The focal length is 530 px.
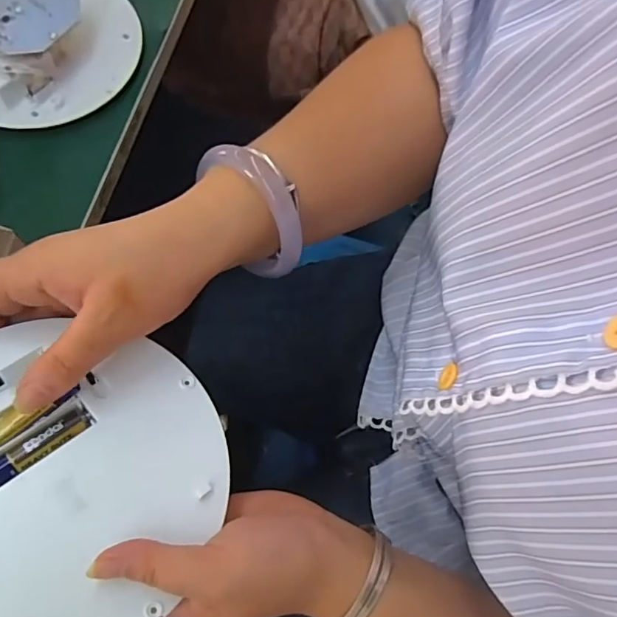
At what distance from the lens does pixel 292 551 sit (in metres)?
0.211

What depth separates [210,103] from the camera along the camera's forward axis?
0.778 m

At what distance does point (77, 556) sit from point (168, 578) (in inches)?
1.66

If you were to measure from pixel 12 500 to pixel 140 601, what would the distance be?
0.230 ft

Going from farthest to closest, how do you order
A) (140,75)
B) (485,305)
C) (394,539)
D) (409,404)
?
(140,75) → (394,539) → (409,404) → (485,305)

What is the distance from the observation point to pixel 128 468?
227mm

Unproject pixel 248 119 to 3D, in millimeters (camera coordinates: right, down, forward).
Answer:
(-96, -270, 815)

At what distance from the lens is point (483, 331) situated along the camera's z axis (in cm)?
22.1

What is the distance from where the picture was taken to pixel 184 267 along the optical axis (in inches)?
9.26

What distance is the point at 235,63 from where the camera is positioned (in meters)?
0.715

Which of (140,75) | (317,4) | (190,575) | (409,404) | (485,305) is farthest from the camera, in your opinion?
(317,4)

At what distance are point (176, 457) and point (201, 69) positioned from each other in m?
0.612

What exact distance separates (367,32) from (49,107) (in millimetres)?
403

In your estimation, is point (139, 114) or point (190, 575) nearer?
point (190, 575)

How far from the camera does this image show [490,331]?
8.62 inches

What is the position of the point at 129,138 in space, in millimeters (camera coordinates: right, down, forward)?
(-136, -122, 397)

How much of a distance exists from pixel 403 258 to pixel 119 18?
0.281 metres

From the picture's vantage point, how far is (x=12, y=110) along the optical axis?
367 millimetres

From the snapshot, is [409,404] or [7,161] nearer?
[409,404]

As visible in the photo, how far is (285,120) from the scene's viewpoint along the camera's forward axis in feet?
0.993

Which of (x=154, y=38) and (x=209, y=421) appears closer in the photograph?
(x=209, y=421)

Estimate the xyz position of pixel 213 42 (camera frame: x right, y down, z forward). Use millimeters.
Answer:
(-123, -319, 686)

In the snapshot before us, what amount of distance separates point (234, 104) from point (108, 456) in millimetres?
658
